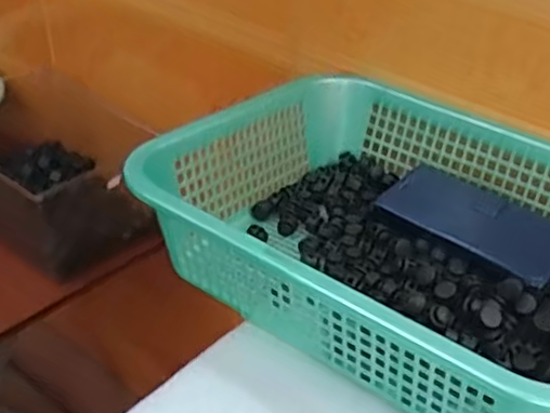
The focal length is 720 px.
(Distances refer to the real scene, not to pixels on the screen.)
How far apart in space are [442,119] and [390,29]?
10.1cm

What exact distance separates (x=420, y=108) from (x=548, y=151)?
12.5cm

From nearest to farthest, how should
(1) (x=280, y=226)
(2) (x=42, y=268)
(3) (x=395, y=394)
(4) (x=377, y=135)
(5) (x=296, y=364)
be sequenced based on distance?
(3) (x=395, y=394), (5) (x=296, y=364), (1) (x=280, y=226), (4) (x=377, y=135), (2) (x=42, y=268)

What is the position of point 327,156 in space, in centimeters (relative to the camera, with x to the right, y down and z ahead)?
(5.3, -5.0, 72.8)

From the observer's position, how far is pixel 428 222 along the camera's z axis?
0.609 meters

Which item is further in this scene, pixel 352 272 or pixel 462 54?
pixel 462 54

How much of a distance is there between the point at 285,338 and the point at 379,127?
0.275m

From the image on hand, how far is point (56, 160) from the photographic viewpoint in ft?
3.438

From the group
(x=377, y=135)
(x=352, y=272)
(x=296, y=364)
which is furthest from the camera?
(x=377, y=135)

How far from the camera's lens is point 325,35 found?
2.439ft

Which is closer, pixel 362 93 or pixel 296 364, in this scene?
pixel 296 364

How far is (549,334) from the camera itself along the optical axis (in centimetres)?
50.6

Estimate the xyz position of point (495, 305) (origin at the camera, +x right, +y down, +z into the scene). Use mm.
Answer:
(163, 73, 524)

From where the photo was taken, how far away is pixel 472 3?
621mm

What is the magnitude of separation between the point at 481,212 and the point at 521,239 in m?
0.043

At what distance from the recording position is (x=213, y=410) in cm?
47.4

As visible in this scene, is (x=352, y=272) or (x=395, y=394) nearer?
(x=395, y=394)

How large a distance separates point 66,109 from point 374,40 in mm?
583

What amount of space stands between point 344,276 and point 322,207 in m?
0.107

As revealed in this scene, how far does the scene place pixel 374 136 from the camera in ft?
2.358

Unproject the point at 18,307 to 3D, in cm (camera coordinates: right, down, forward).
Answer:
(-30.2, 12.0, 85.9)

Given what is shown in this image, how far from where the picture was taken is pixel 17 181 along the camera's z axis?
1020 millimetres

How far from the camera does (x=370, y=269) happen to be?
57.8 cm
